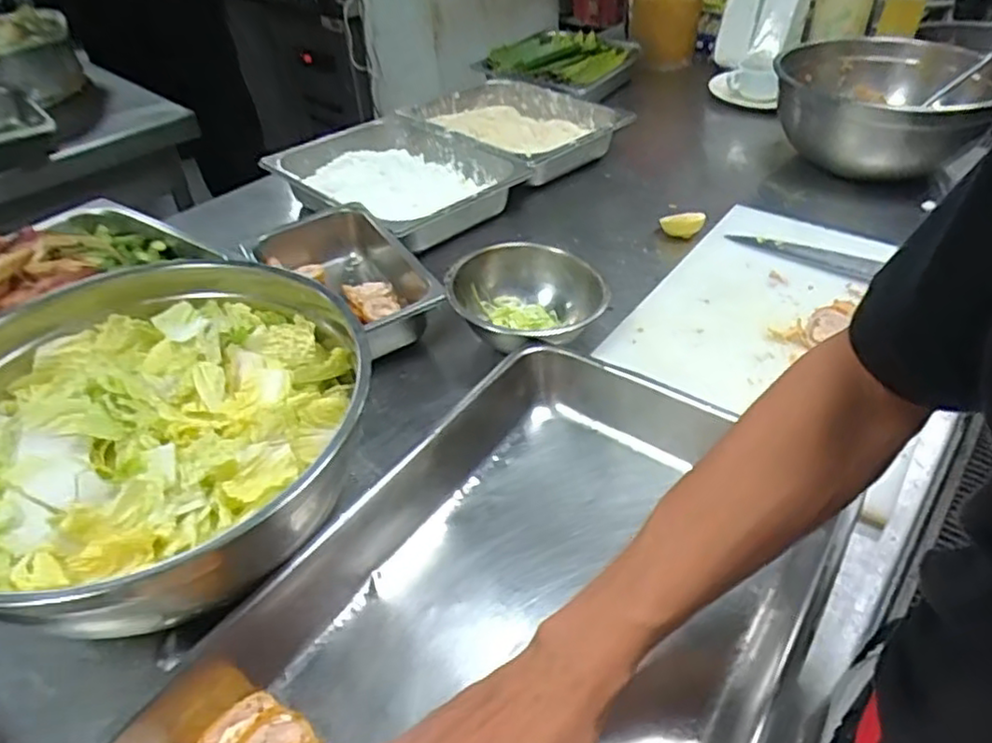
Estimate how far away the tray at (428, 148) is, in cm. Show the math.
Edge pixels: (261, 160), (527, 178)
Real size ~ 39.2 cm
Size in the image = sqrt((527 - 261)**2 + (178 - 160)**2) = 267 px
Focal length ~ 690 px
Depth = focal length * real size / size in the image = 690 * 39.2 / 267 = 101.3 cm
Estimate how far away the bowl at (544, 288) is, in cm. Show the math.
Edge pixels: (447, 296), (610, 296)
Real size ~ 17.6 cm
Size in the image = 610 - 447 = 163 px
Depth = focal length * real size / size in the image = 690 * 17.6 / 163 = 74.5 cm
